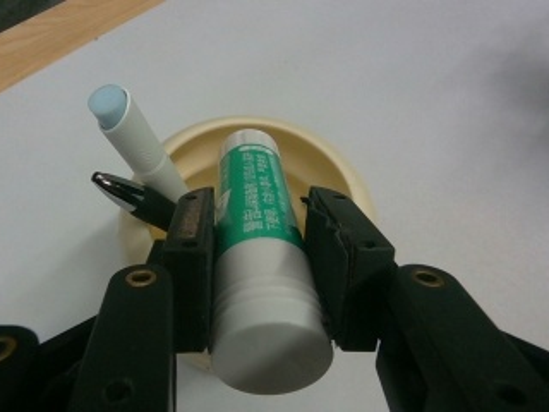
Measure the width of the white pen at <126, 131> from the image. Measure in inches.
0.4 inches
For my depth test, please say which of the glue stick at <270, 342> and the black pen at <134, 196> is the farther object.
The black pen
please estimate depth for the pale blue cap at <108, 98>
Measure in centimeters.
9.9 centimeters
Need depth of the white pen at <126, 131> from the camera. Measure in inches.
4.1 inches
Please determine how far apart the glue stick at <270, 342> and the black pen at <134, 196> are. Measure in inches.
2.7 inches
